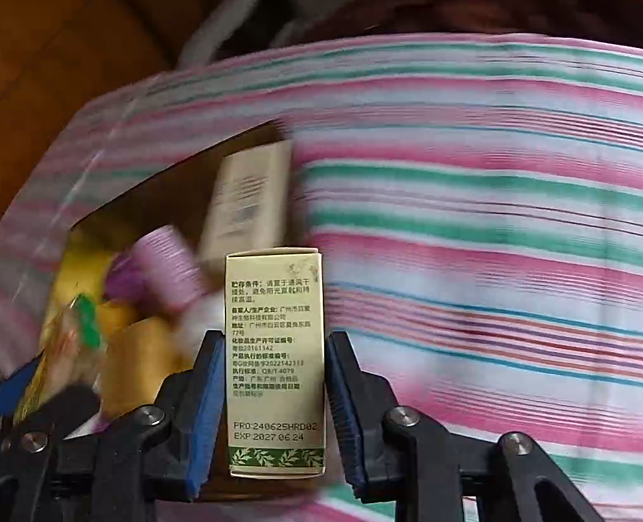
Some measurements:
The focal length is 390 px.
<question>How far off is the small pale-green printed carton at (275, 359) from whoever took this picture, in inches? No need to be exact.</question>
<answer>4 in.</answer>
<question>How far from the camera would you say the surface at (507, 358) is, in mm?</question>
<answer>209 mm.</answer>
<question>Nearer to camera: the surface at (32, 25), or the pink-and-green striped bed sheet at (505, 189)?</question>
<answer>The pink-and-green striped bed sheet at (505, 189).</answer>
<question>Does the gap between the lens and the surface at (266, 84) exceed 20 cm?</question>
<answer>Yes.</answer>
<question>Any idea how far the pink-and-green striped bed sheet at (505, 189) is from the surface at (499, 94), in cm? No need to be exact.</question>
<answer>11 cm.</answer>
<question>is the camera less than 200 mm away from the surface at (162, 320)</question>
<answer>No.</answer>
